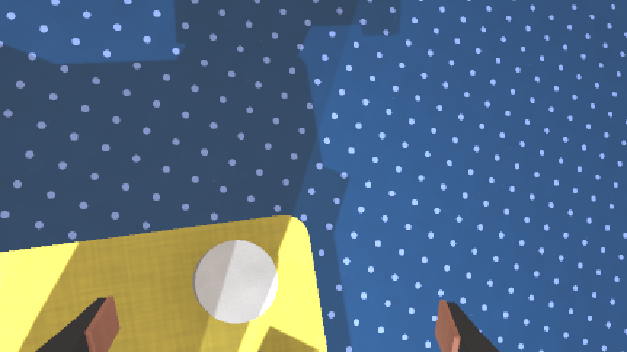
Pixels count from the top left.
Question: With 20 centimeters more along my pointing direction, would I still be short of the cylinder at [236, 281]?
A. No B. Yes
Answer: A

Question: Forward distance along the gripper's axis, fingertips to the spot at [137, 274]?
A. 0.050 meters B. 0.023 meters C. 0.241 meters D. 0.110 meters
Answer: D

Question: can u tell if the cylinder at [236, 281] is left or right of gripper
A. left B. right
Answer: A

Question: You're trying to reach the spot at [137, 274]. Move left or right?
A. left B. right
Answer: A

